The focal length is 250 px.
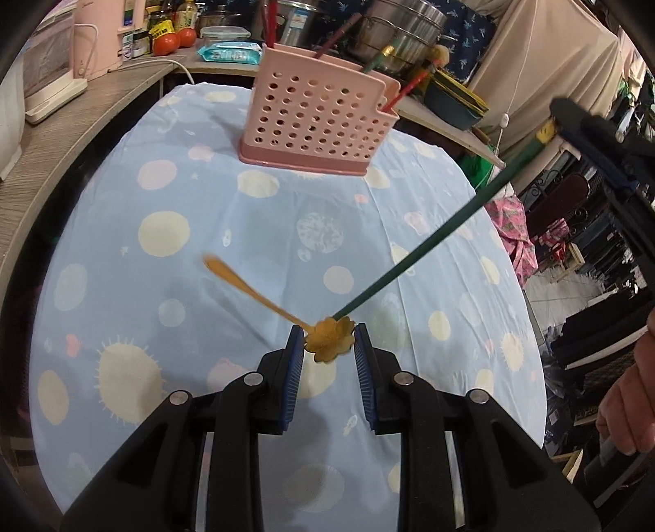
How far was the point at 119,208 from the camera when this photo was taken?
0.19 metres

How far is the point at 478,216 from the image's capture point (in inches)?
16.95

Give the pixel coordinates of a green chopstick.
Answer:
(429, 242)

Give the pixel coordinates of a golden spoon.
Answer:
[330, 338]

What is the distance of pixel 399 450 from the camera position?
6.70 inches

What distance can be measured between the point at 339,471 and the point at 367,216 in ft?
0.89

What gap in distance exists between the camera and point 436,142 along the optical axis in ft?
2.41

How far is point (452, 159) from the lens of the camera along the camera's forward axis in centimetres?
55.5

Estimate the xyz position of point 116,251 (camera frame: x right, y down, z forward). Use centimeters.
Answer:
(-19.3, -1.2, 16.9)

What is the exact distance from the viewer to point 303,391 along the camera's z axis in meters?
0.18

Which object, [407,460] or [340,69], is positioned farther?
[340,69]

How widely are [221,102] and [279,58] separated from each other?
0.22 m

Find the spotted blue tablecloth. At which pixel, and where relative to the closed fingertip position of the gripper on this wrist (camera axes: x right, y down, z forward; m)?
(164, 287), offset (-0.135, -0.017, 0.045)

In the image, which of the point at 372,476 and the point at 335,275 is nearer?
the point at 372,476

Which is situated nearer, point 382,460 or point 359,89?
point 382,460

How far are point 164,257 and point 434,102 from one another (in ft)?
2.89

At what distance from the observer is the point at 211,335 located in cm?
17.4

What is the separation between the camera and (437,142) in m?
0.73

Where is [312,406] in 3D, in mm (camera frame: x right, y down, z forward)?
(-12, 109, 173)

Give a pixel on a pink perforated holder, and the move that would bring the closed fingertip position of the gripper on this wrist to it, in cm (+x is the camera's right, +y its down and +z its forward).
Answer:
(314, 122), offset (-1.5, -19.7, 12.3)

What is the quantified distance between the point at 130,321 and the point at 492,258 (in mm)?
501
